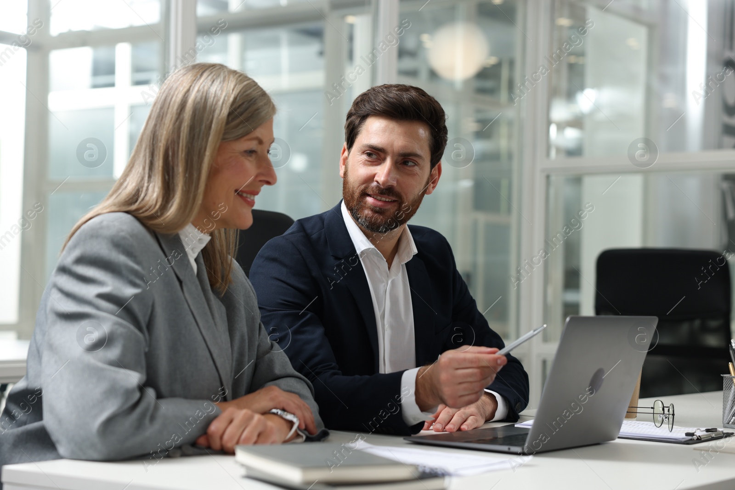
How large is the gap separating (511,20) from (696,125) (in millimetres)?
1246

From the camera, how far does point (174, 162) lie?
4.41 feet

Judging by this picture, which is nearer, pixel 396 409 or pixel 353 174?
pixel 396 409

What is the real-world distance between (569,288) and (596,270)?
125cm

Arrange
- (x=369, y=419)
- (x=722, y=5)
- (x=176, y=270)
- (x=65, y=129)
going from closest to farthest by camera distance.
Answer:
(x=176, y=270) → (x=369, y=419) → (x=65, y=129) → (x=722, y=5)

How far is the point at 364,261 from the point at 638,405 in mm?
802

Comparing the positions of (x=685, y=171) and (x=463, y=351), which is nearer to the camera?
(x=463, y=351)

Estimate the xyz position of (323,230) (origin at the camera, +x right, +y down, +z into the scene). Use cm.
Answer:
(-12, -4, 203)

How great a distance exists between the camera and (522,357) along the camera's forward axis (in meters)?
4.51

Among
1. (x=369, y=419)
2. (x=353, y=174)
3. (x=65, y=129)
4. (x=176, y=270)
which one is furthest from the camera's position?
(x=65, y=129)

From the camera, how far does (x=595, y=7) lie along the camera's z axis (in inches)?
177

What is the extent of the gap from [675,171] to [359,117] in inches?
103

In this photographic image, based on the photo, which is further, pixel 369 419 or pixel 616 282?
pixel 616 282

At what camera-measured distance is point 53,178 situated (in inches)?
107

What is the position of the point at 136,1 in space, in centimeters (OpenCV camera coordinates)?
(-88, -93, 294)

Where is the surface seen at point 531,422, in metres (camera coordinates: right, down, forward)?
(0.37, 0.40, 1.73)

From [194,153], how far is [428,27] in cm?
324

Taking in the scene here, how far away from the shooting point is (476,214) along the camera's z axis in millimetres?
4551

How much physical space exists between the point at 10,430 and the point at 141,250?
1.19ft

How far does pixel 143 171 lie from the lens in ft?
4.47

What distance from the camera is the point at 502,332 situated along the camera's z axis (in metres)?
4.67

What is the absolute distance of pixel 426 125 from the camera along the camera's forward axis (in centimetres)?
214

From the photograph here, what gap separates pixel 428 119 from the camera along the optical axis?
2143mm
